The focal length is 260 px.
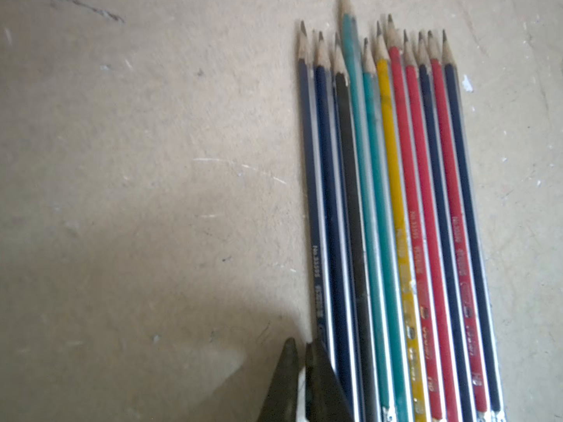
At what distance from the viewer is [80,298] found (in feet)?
0.291

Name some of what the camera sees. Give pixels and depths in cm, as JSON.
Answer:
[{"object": "pencils", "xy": [401, 239], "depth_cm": 11.0}]

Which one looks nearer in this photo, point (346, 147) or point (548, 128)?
point (346, 147)

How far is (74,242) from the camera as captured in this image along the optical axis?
9.0 cm

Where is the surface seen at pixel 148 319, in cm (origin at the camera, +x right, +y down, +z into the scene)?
(-4.4, 3.4, 9.2)

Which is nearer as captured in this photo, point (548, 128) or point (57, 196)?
point (57, 196)

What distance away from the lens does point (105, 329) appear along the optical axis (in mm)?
89

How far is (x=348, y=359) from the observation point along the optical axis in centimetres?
9.9

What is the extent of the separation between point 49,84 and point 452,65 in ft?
0.542

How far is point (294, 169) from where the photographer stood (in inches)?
4.18

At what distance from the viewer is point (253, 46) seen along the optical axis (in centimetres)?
10.7

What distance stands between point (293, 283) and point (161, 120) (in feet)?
0.244

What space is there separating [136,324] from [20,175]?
5.7cm

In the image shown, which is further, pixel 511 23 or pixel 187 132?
pixel 511 23

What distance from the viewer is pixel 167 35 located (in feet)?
0.331

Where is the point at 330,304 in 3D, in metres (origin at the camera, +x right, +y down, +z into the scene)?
(0.019, 0.034, 0.101)

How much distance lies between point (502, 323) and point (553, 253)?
51 mm

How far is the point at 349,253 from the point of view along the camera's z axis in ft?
0.344
